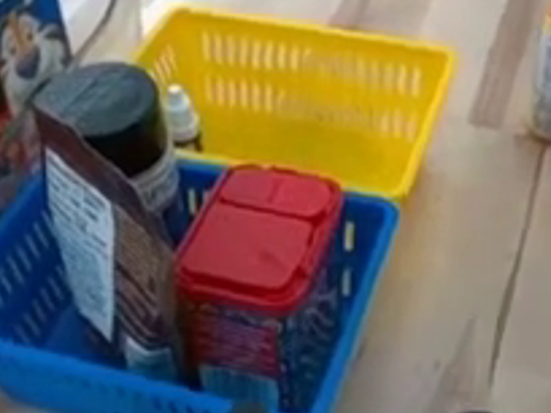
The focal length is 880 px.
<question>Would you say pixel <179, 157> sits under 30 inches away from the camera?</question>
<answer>Yes</answer>
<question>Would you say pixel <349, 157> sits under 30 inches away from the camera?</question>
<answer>Yes</answer>
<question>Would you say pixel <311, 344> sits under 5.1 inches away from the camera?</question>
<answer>No</answer>
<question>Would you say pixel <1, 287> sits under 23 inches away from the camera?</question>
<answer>Yes</answer>
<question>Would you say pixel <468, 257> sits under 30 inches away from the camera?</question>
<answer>Yes</answer>
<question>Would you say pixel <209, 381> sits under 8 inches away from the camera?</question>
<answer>No</answer>
